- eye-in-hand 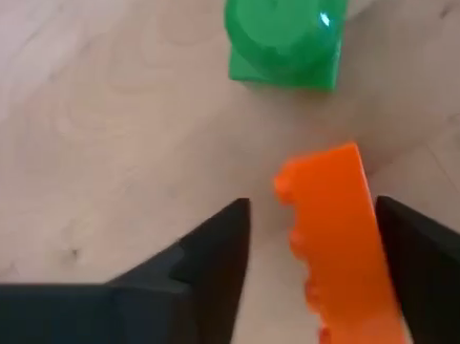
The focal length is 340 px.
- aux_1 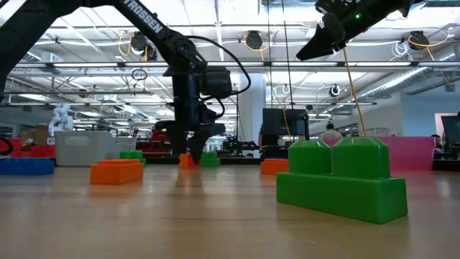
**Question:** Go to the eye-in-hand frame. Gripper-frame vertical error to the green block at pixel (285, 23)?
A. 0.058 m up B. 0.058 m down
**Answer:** A.

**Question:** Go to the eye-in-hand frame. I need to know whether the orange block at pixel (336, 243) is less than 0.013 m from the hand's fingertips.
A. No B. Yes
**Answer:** A.

